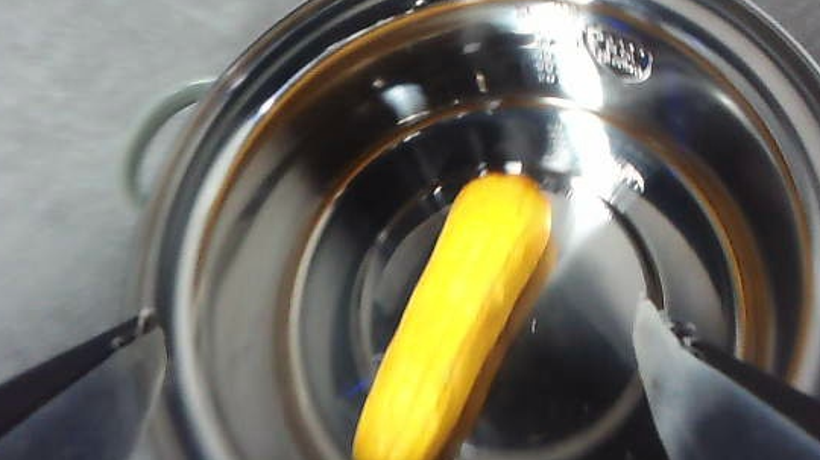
From the jaws, how far left or right is the steamer at (287, 110)?
a: 0.05 m to the right b: 0.05 m to the left
b: 0.05 m to the left
Along the direction of approach, how far does the steamer at (287, 110) lie ahead of the tips?
a: 0.04 m b: 0.08 m c: 0.15 m
c: 0.15 m
